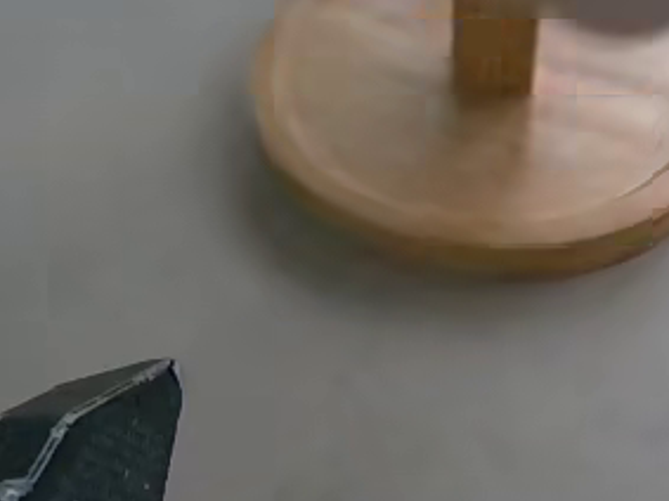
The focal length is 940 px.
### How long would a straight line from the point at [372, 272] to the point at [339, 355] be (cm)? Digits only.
2.5

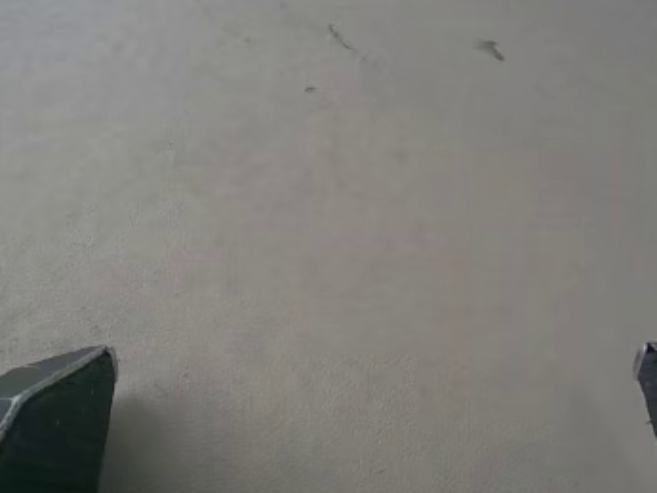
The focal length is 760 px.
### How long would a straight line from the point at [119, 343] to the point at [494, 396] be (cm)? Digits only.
6.2

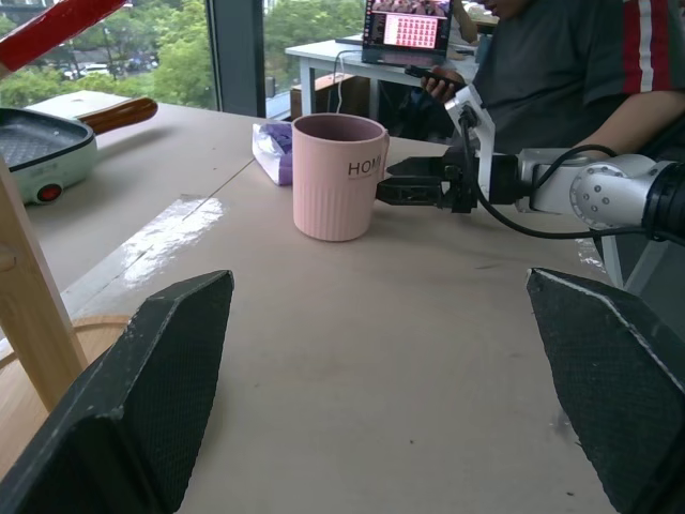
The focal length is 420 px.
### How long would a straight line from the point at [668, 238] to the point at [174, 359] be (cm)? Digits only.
38.7

